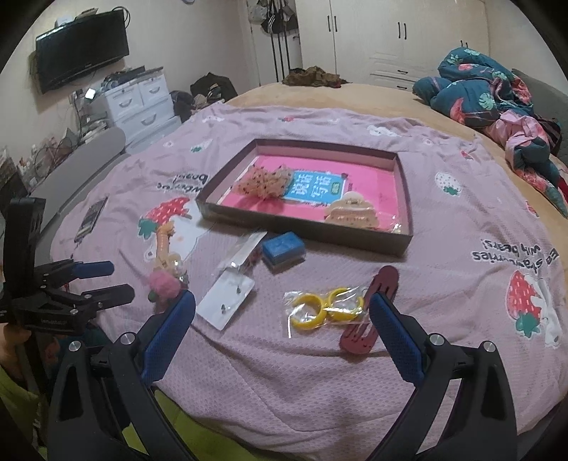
range to the point at (376,183): 35 centimetres
the point at (390,112) depth: 71 centimetres
range the point at (376,183) to the point at (383,92): 122 centimetres
est. distance the point at (207,255) to the point at (445,320): 30 centimetres
how much farther the point at (383,92) is than the point at (445,320): 92 centimetres
depth at the point at (250,194): 32 centimetres
the point at (207,255) z-depth: 27 centimetres
the point at (260,187) camera depth: 32 centimetres
